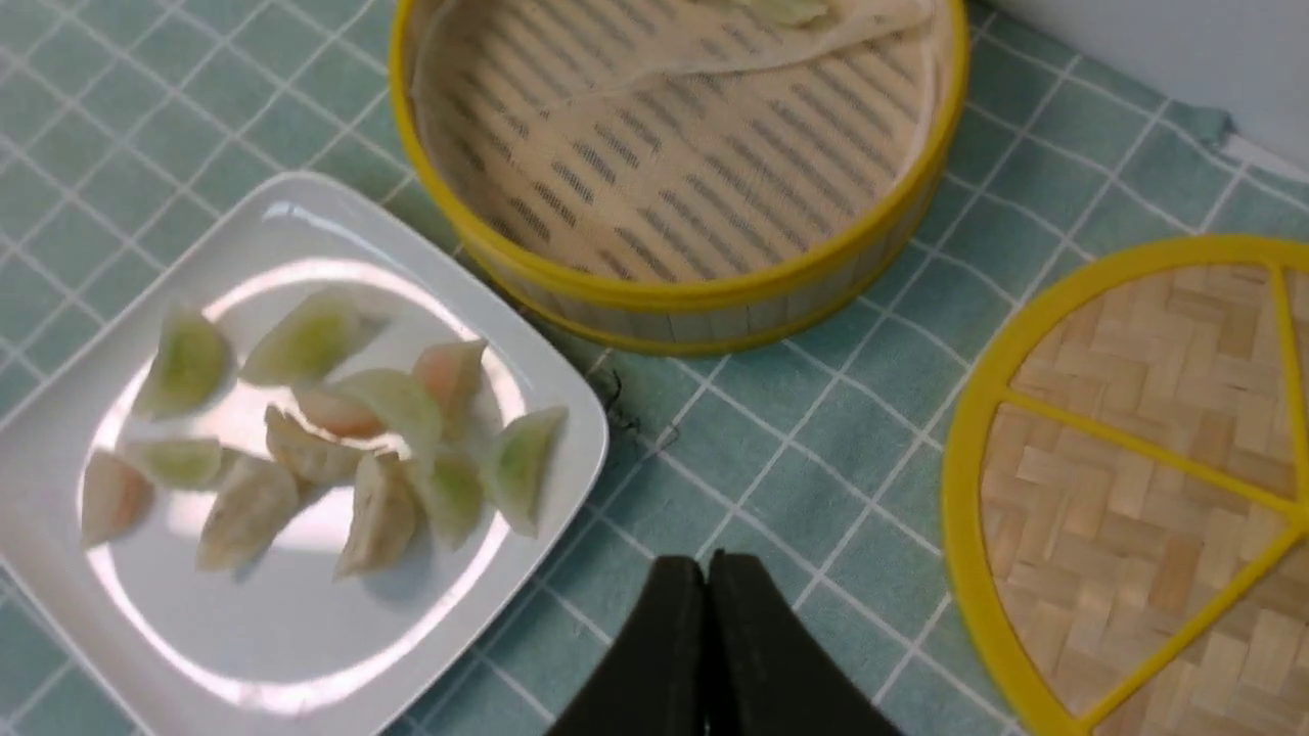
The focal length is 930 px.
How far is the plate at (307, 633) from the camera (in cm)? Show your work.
Physical size ≈ 23.8 cm
Opposite edges: (90, 669), (494, 296)
Size in pixels = √((494 - 90)² + (669 - 296)²) = 550 px
Distance = focal length × physical size / size in pixels = 930 × 23.8 / 550 = 40.2 cm
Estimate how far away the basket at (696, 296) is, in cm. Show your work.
Physical size ≈ 22.0 cm
Opposite edges: (420, 177), (939, 177)
Size in pixels = 939 - 420 = 519 px
Distance = focal length × physical size / size in pixels = 930 × 22.0 / 519 = 39.4 cm
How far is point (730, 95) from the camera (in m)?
0.45
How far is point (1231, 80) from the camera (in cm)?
43.0
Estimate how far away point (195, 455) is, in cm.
42.5
